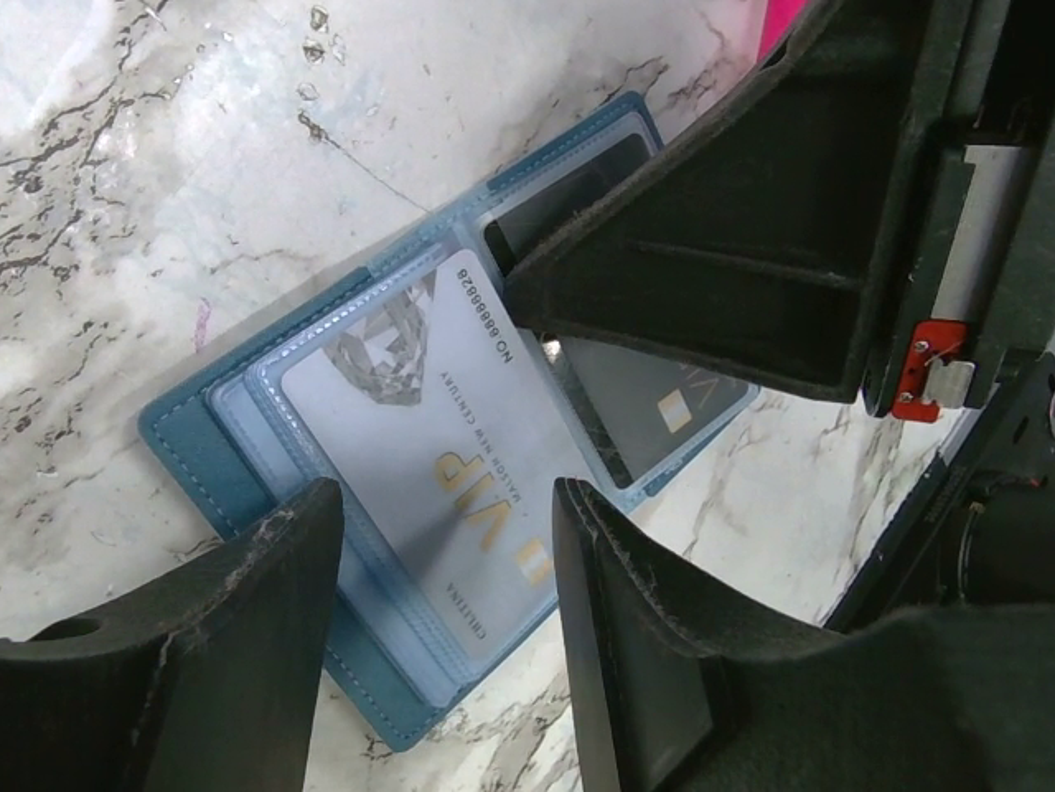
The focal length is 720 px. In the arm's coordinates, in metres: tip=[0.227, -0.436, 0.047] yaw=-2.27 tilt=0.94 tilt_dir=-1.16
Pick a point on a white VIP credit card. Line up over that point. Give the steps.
White VIP credit card: pixel (422, 403)
Spot straight below the gripper: (410, 481)
Error right in the image ≈ 0.004 m
Error up in the image ≈ 0.017 m
Image right, in the arm's axes = (cos(yaw), sin(yaw)) = (cos(-2.27), sin(-2.27)) = (-0.644, -0.765)
Image up, in the arm's axes = (-sin(yaw), cos(yaw)) = (0.765, -0.644)
Move = error right × image right + error up × image up = 0.004 × (-0.644, -0.765) + 0.017 × (0.765, -0.644) = (0.010, -0.014) m
Target = tip + move = (0.227, -0.436) + (0.010, -0.014) = (0.237, -0.450) m
Distance to move = √(0.010² + (-0.014)²) = 0.017 m
Lined up before moving (within 0.02 m)? 0.017 < 0.02, so yes
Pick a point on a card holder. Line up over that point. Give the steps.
Card holder: pixel (630, 408)
Spot straight below the gripper: (410, 481)
Error right in the image ≈ 0.068 m
Error up in the image ≈ 0.014 m
Image right, in the arm's axes = (cos(yaw), sin(yaw)) = (cos(-2.27), sin(-2.27)) = (-0.644, -0.765)
Image up, in the arm's axes = (-sin(yaw), cos(yaw)) = (0.765, -0.644)
Move = error right × image right + error up × image up = 0.068 × (-0.644, -0.765) + 0.014 × (0.765, -0.644) = (-0.033, -0.061) m
Target = tip + move = (0.227, -0.436) + (-0.033, -0.061) = (0.194, -0.497) m
Distance to move = √((-0.033)² + (-0.061)²) = 0.069 m
Lined up before moving (within 0.02 m)? 0.069 ≥ 0.02, so no
